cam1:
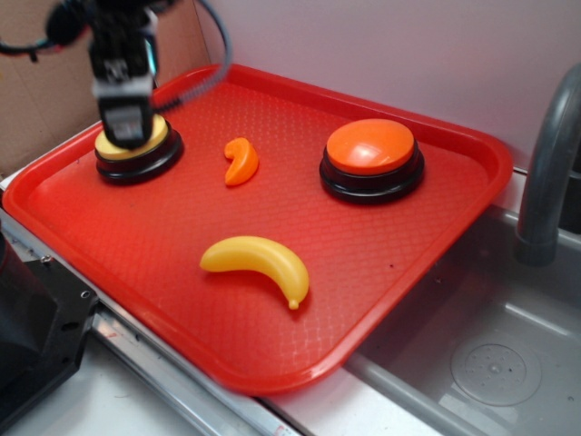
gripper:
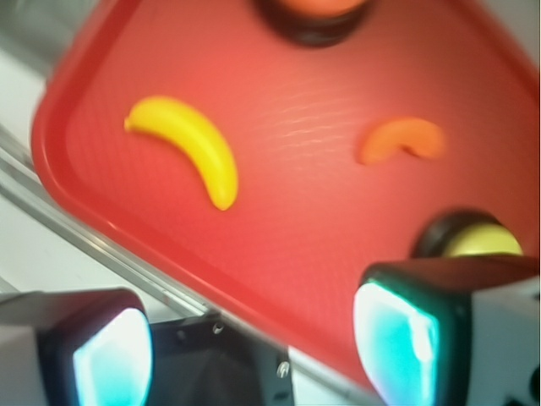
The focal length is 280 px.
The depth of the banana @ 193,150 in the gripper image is eighteen centimetres.
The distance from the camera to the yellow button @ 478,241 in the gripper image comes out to eighteen centimetres.
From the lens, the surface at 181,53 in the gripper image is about eighteen centimetres away.
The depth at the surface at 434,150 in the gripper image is twenty centimetres.
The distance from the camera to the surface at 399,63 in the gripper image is nineteen centimetres.
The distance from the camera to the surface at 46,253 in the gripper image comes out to twenty centimetres.
